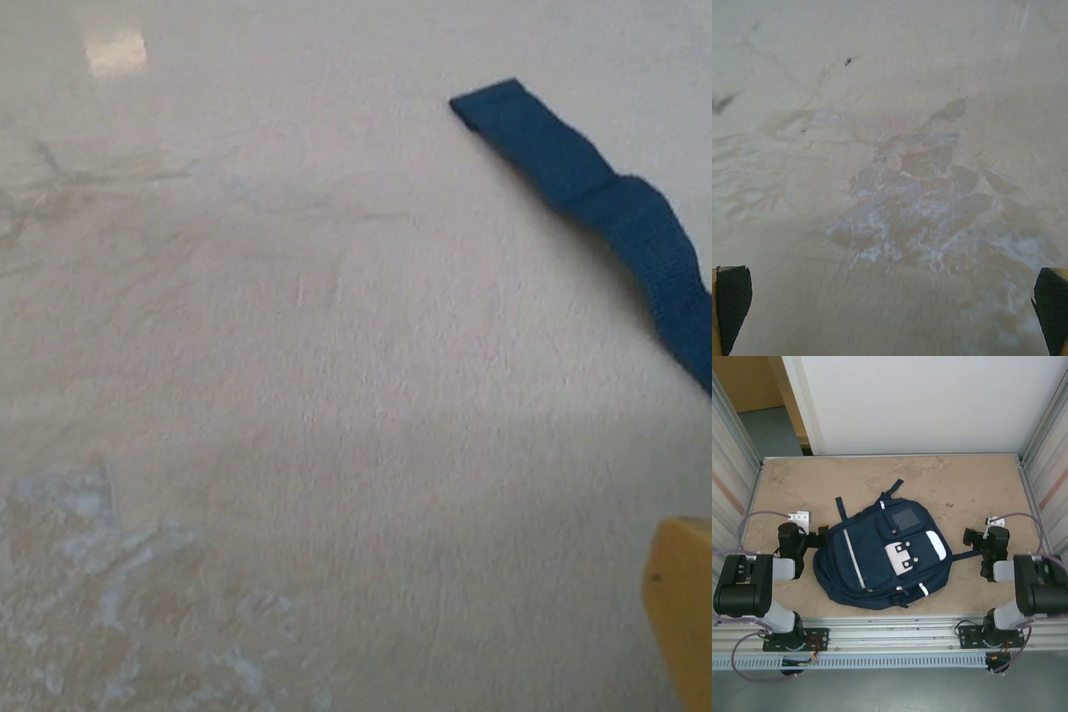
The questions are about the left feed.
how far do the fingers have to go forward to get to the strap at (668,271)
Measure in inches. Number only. 4.1
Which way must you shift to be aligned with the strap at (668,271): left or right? right
